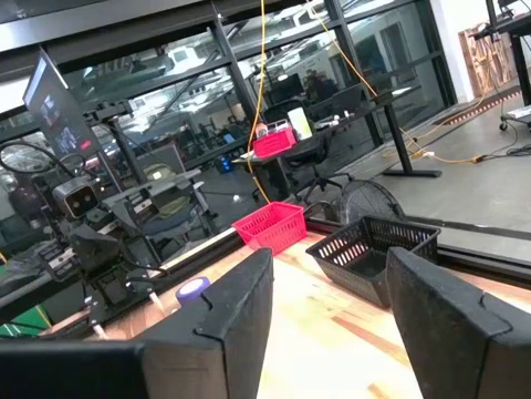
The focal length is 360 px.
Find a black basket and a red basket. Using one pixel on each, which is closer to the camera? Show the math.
Black basket: pixel (350, 254), depth ≈ 52.8 cm
Red basket: pixel (278, 142), depth ≈ 256.7 cm
Depths: 52.8 < 256.7
Closer: black basket
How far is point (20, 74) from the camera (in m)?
3.016
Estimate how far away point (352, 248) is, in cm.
53.1
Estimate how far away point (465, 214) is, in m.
2.380
